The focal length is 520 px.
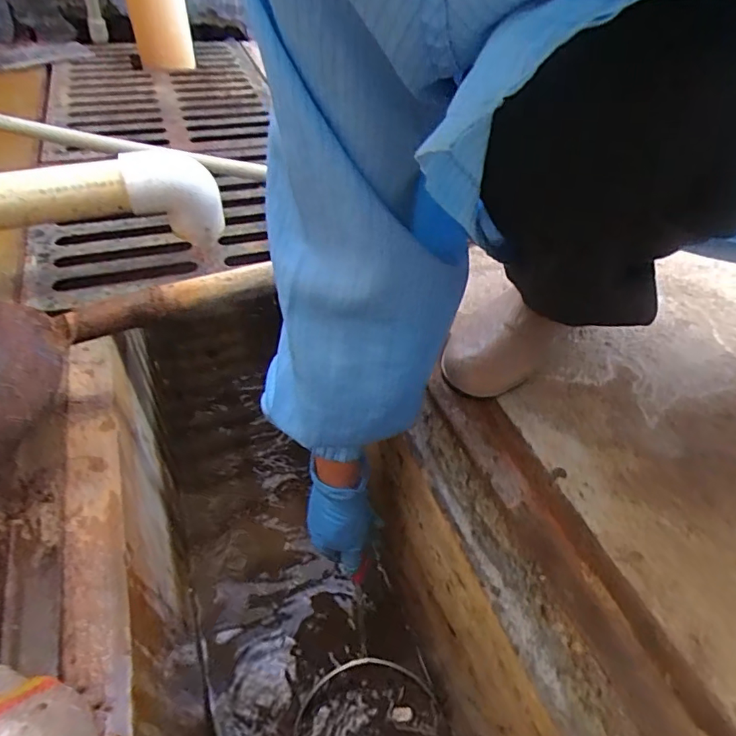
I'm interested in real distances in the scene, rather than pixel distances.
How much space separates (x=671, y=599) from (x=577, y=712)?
100 mm

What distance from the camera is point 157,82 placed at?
3.450 ft

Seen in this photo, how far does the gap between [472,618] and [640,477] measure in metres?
0.183

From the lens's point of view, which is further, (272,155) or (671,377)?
(671,377)

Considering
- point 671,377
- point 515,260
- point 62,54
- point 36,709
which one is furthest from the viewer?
point 62,54

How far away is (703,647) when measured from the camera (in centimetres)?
33.5

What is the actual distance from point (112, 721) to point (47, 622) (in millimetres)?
83

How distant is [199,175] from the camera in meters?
0.552

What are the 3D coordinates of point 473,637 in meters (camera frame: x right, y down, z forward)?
(0.092, 0.233, 0.445)

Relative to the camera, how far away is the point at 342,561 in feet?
1.833

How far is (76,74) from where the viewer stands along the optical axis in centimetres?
104.8

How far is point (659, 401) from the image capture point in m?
0.487

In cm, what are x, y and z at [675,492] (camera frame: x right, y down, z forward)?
(25.0, 10.1, 42.0)

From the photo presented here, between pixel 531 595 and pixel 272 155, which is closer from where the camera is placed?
pixel 272 155

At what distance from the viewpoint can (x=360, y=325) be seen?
1.152 feet

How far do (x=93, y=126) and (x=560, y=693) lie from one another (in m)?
0.988

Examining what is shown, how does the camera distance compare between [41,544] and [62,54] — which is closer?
[41,544]

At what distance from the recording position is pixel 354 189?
0.274 m

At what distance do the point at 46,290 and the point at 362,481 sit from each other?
40.1cm

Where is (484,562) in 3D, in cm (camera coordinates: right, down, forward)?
(9.5, 15.8, 42.1)

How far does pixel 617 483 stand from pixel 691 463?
0.246 feet

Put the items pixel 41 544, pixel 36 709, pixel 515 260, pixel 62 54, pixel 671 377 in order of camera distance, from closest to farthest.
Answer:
pixel 36 709, pixel 41 544, pixel 671 377, pixel 515 260, pixel 62 54

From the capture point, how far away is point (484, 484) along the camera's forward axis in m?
0.468
